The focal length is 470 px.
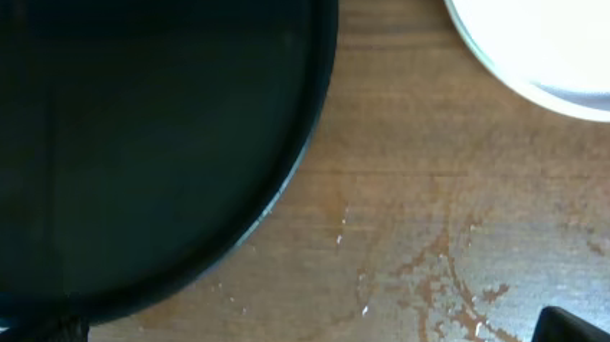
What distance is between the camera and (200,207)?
27.7 centimetres

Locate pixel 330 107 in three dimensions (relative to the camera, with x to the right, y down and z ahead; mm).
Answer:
(15, -37, 271)

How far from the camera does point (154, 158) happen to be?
280 millimetres

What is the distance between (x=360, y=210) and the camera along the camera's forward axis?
0.269m

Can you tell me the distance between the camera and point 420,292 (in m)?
0.265

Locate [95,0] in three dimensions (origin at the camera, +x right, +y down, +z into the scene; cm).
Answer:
(-12.9, -10.5, 28.4)

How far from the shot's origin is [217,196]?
0.905 ft

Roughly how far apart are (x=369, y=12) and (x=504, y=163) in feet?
0.380

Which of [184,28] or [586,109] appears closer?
[586,109]

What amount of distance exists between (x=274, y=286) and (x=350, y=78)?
0.129m

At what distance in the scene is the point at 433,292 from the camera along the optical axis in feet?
0.867

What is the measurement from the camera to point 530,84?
0.253 metres

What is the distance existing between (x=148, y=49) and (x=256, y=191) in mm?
110

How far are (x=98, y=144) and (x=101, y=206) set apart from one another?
3.8 cm

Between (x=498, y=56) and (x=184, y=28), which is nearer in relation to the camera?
(x=498, y=56)

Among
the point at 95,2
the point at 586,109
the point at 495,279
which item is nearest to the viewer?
the point at 586,109

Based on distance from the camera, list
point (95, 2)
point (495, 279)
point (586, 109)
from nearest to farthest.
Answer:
point (586, 109) < point (495, 279) < point (95, 2)

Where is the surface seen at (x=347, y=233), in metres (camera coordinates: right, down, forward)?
(0.024, 0.036, 0.269)

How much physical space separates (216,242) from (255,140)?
0.063m

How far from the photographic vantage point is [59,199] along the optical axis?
0.285m

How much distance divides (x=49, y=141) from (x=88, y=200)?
0.044 metres

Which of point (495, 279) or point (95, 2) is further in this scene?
point (95, 2)

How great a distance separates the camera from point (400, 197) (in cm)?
26.7
